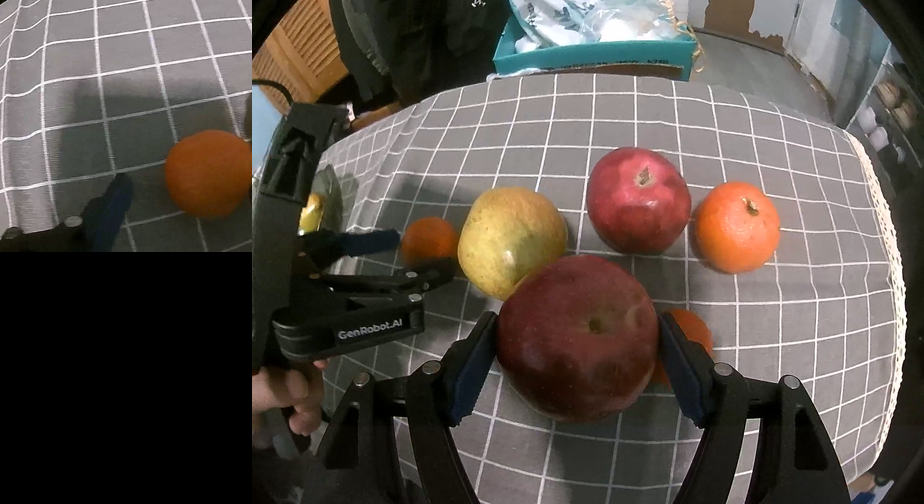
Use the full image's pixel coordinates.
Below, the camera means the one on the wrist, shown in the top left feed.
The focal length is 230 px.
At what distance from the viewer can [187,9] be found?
160 millimetres

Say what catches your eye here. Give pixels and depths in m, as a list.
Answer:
- grey checked cloth (153,36): 0.158 m

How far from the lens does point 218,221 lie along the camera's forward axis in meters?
0.119

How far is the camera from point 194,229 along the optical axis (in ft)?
0.394

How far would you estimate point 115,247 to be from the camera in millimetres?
120

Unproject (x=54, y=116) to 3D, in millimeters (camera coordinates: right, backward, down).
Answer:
(-48, -144, -6)

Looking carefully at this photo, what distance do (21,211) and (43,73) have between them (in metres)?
0.094

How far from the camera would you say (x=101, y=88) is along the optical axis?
150 mm

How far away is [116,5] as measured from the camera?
0.169 metres

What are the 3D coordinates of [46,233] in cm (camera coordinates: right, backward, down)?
(-3.4, -7.9, 4.2)

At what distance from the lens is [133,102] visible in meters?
0.146

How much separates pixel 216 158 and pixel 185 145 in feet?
0.053

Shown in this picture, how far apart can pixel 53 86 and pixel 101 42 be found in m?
0.048

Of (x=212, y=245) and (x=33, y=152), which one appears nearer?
(x=212, y=245)

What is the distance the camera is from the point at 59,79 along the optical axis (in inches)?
5.95

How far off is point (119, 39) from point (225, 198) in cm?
13.0

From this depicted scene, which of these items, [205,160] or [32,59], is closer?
[205,160]

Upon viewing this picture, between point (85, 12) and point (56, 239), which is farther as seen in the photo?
point (85, 12)
